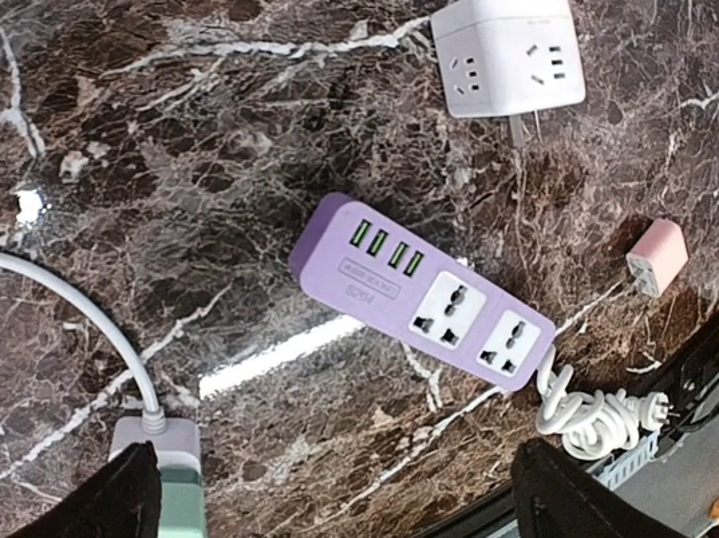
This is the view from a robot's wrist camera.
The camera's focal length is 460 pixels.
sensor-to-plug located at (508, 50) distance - 17.9 centimetres
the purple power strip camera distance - 20.8 centimetres
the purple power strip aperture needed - 4.7 centimetres
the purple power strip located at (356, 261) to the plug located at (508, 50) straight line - 11.6 centimetres
